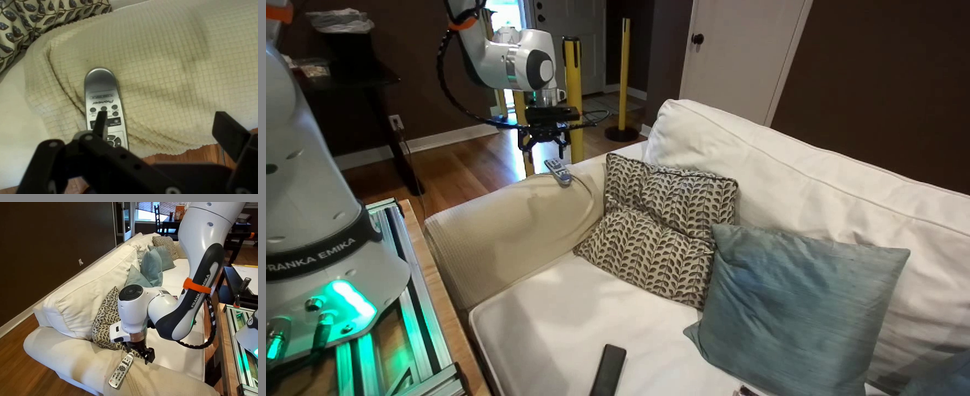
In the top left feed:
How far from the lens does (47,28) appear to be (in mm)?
340

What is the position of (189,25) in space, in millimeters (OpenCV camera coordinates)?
(79, -93, 258)

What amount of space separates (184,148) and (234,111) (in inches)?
3.50

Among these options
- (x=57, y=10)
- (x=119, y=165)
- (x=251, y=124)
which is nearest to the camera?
(x=119, y=165)

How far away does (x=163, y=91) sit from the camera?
0.244 meters

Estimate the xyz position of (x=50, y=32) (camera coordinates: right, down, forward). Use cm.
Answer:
(-12.6, -10.4, 31.4)

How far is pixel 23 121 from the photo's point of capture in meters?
0.244

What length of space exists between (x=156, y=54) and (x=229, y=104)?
11.2 cm

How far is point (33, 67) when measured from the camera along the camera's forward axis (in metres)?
0.251

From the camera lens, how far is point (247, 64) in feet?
0.811

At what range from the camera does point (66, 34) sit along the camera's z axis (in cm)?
29.5

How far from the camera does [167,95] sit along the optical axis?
0.803 feet

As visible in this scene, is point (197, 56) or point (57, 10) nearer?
point (197, 56)

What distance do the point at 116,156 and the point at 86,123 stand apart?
13.8 cm

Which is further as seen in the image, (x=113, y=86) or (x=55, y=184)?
(x=113, y=86)

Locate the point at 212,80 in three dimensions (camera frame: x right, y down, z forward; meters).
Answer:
(0.103, -0.020, 0.246)

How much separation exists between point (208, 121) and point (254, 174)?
191 mm

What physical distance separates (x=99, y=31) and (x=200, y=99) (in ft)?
0.559

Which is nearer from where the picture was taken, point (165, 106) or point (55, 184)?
point (55, 184)

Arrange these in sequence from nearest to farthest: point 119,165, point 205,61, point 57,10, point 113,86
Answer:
point 119,165
point 113,86
point 205,61
point 57,10

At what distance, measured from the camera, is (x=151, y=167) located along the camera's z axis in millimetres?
85

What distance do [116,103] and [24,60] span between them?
0.154 m

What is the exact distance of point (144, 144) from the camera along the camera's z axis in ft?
0.851
